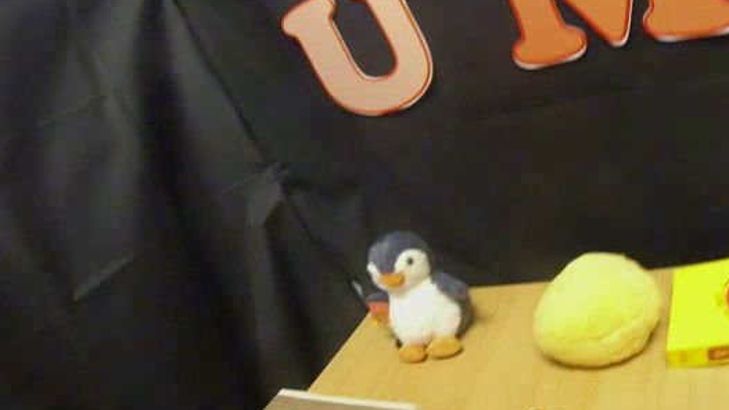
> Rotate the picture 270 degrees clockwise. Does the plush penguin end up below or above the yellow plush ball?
below
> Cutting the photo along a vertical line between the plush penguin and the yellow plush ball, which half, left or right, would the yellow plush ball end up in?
right
